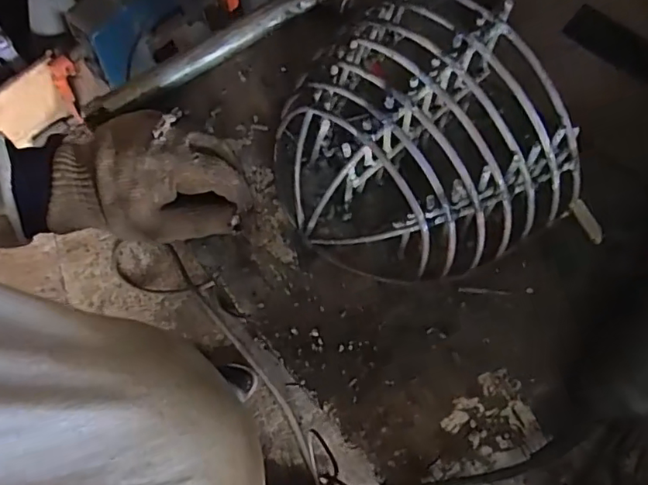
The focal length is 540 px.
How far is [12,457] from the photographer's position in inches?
8.58

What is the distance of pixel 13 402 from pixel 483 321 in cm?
31.9

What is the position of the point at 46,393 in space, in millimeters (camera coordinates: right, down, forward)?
(-124, 68, 246)

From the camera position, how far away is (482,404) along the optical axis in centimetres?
39.8

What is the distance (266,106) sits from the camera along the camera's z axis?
47.9 centimetres

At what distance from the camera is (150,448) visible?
0.270m

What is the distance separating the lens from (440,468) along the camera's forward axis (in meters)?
0.380

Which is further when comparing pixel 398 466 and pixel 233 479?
pixel 398 466

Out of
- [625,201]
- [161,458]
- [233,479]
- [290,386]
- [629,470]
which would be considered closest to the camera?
[161,458]

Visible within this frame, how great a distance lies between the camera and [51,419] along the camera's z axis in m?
0.239

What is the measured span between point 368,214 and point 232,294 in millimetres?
130

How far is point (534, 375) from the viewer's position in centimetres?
40.7

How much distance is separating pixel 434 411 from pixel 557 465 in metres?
0.097

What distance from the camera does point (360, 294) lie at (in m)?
0.423

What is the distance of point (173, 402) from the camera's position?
29.9 cm

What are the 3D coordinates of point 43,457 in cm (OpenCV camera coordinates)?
(-11.7, 9.0, 22.8)

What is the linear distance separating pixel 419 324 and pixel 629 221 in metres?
0.209

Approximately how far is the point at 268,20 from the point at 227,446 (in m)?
0.350

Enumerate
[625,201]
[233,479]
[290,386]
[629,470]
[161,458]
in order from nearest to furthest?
[161,458] → [233,479] → [629,470] → [625,201] → [290,386]

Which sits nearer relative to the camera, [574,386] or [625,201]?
[574,386]

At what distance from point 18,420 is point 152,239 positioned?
0.191 metres

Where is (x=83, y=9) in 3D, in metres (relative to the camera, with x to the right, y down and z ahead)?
(-0.490, -0.474, 1.140)

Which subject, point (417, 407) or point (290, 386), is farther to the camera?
point (290, 386)
